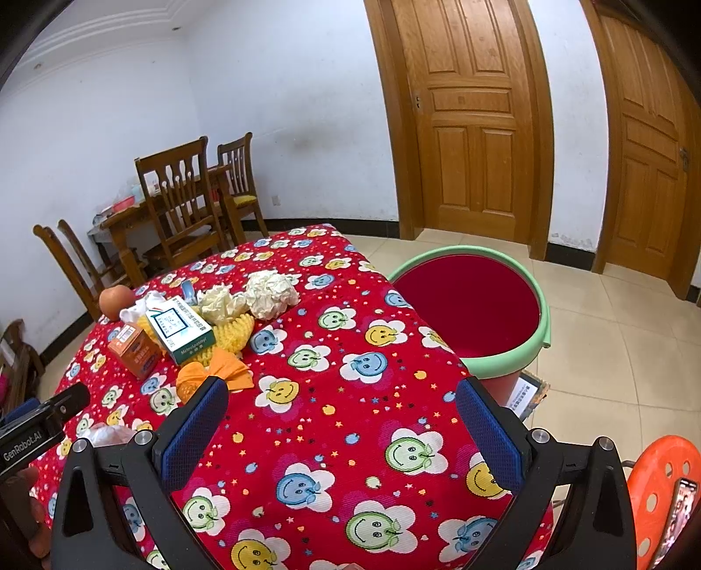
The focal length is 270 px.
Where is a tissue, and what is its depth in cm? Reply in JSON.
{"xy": [268, 293], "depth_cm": 27.6}
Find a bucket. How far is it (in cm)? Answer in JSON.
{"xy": [476, 295], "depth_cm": 42.8}
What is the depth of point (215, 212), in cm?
130.5
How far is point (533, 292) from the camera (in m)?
0.307
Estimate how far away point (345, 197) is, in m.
1.858
